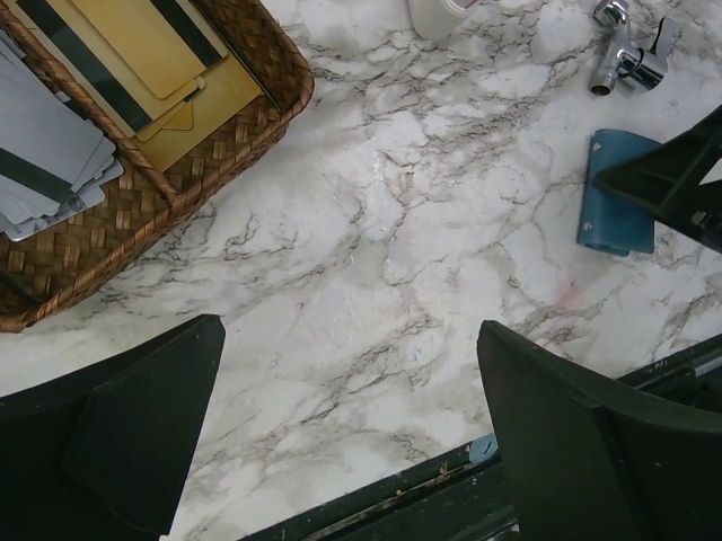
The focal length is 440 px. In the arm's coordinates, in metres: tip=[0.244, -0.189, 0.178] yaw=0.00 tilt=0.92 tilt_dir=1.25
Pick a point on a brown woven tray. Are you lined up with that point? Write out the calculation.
Brown woven tray: pixel (63, 264)
Going straight down, the gripper lands at: (263, 299)
Error right in the picture ≈ -0.115 m
Error up in the picture ≈ 0.024 m
Picture right, in the arm's axes = (cos(yaw), sin(yaw)) = (cos(0.00), sin(0.00)) = (1.000, 0.000)
Picture up, in the arm's axes = (-sin(yaw), cos(yaw)) = (0.000, 1.000)
Move = error right × picture right + error up × picture up = -0.115 × (1.000, 0.000) + 0.024 × (0.000, 1.000) = (-0.115, 0.024) m
Goal = tip + move = (0.244, -0.189) + (-0.115, 0.024) = (0.129, -0.165) m
Distance to move = √((-0.115)² + 0.024²) = 0.117 m
Lined up (within 0.02 m)? 0.117 ≥ 0.02, so no
